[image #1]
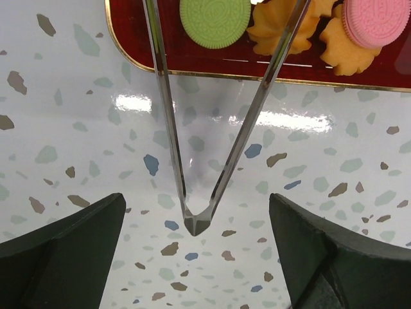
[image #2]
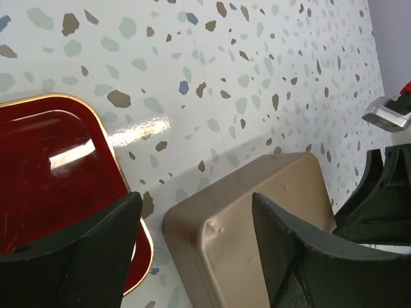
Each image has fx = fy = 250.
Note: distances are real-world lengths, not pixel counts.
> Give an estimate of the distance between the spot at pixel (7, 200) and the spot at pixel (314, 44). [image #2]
The spot at pixel (7, 200) and the spot at pixel (314, 44) sit about 45.9 cm from each other.
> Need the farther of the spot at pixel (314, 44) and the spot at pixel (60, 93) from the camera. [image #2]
Between the spot at pixel (314, 44) and the spot at pixel (60, 93), the more distant from the lens is the spot at pixel (314, 44).
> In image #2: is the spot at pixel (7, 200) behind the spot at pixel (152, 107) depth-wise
No
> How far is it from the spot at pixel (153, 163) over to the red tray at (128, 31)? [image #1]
Measured point to point, the spot at pixel (153, 163) and the red tray at (128, 31) are 10.5 cm apart.
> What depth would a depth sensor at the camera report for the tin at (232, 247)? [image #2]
The tin at (232, 247) sits 20.8 cm from the camera.
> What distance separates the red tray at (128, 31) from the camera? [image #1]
The range from the camera to the red tray at (128, 31) is 16.0 cm.
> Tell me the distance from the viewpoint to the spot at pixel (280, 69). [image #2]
The range from the camera to the spot at pixel (280, 69) is 36.4 cm.
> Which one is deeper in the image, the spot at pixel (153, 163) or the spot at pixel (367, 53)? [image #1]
Of the spot at pixel (367, 53) and the spot at pixel (153, 163), the more distant from the viewpoint is the spot at pixel (153, 163).
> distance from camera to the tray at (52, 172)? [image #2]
Along the camera's viewing axis, the tray at (52, 172) is 19.4 cm out.
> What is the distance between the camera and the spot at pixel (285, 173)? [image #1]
Looking through the camera, the spot at pixel (285, 173) is about 22.7 cm away.
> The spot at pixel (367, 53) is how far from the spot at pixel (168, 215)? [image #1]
The distance of the spot at pixel (168, 215) from the spot at pixel (367, 53) is about 20.9 cm.
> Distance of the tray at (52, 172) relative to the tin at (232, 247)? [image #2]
Measured point to point, the tin at (232, 247) and the tray at (52, 172) are 15.6 cm apart.
